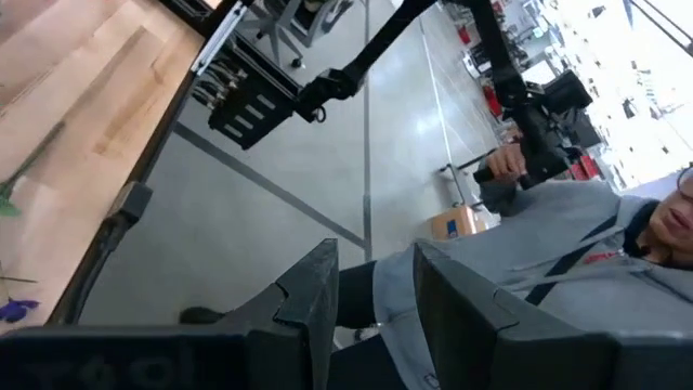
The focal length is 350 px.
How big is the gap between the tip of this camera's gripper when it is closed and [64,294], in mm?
409

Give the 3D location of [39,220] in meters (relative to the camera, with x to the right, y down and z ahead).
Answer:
(-0.332, 0.025, 0.373)

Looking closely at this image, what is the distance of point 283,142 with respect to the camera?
210.9 centimetres

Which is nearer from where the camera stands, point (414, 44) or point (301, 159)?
point (301, 159)

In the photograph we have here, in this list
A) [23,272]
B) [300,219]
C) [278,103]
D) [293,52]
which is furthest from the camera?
[293,52]

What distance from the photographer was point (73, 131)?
435 mm

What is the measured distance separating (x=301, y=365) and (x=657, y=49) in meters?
5.330

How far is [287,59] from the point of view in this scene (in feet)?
8.092

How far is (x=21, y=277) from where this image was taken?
0.344 m

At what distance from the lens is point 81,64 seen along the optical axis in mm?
479

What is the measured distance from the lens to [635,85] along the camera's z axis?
4075 mm

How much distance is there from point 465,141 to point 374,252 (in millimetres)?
3448

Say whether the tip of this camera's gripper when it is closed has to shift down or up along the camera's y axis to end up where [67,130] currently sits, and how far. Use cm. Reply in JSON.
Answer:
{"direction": "up", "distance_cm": 10.2}

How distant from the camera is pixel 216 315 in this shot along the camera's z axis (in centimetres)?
127.1

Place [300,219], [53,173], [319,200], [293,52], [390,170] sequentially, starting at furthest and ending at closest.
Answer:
[390,170] → [293,52] → [319,200] → [300,219] → [53,173]

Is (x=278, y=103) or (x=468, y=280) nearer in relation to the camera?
(x=468, y=280)

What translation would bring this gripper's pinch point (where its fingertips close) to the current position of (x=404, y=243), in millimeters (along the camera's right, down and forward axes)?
(422, 334, 2611)

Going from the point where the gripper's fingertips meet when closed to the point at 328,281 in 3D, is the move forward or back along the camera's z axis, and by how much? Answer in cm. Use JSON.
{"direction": "back", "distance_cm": 2.3}

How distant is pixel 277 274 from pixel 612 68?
15.641 feet

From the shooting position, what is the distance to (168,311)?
1224mm

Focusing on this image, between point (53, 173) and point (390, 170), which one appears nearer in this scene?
point (53, 173)

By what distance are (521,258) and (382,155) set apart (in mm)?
2501

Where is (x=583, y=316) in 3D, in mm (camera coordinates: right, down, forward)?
(358, 182, 530)

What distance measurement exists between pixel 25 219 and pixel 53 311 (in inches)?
4.00

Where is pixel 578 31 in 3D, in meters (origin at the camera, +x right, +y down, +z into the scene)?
(2.901, -2.087, 4.371)

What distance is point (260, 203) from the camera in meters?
1.761

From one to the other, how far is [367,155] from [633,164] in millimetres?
3587
